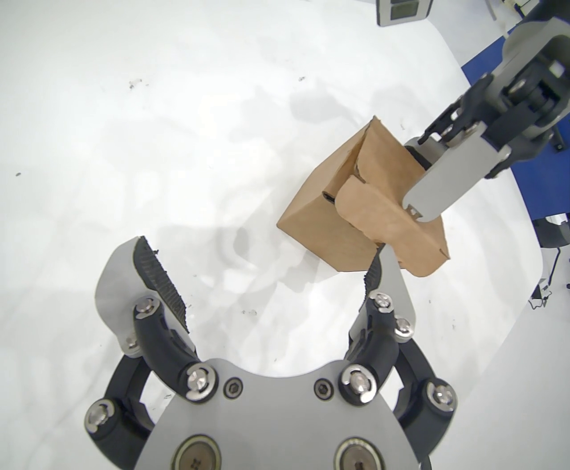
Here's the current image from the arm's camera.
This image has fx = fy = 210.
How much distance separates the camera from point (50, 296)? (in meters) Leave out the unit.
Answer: 0.130
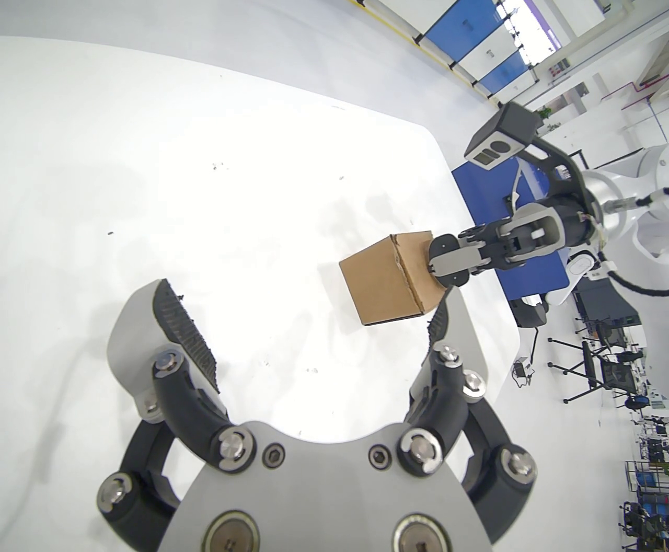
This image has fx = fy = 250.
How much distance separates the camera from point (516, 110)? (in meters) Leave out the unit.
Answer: 0.198
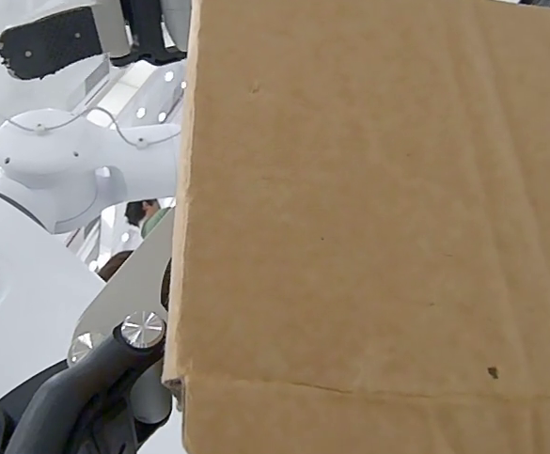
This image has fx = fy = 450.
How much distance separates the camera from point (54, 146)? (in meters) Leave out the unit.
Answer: 0.445
